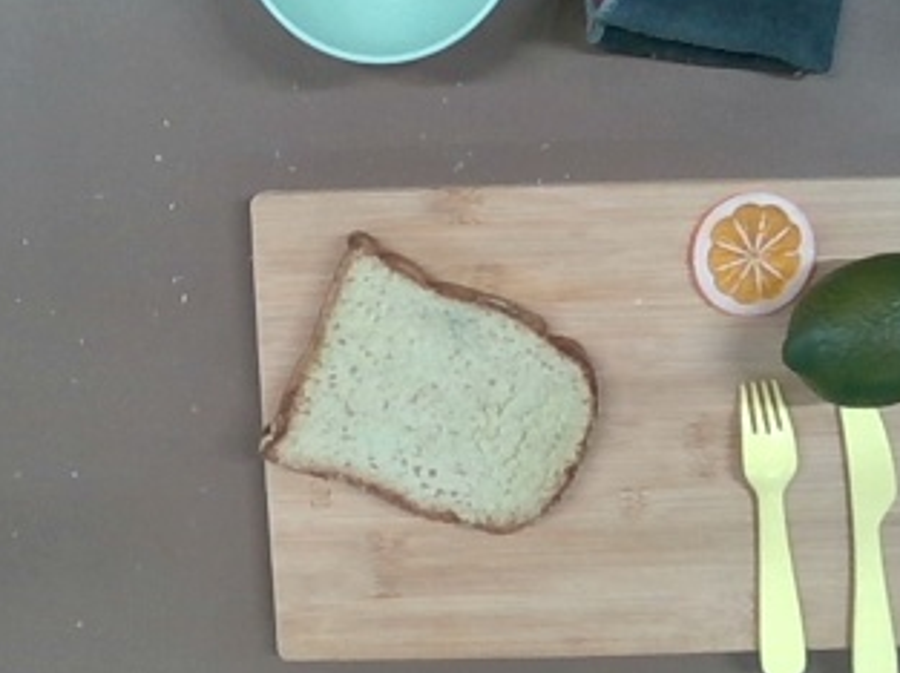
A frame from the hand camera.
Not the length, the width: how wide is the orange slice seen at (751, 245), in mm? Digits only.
57
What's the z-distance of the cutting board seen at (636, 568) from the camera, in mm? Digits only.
560
